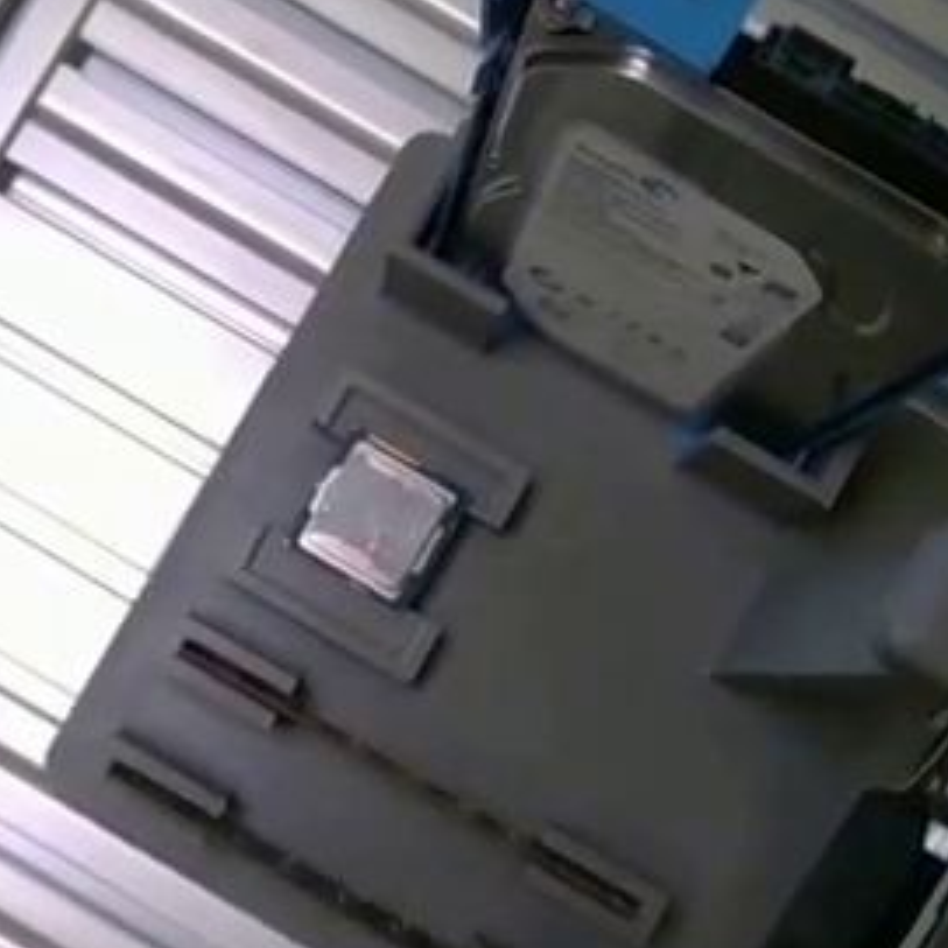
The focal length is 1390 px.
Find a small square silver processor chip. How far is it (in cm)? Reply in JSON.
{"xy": [376, 526], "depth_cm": 36.0}
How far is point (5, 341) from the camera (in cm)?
38.1
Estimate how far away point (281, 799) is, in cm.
37.1
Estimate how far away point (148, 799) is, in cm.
35.2
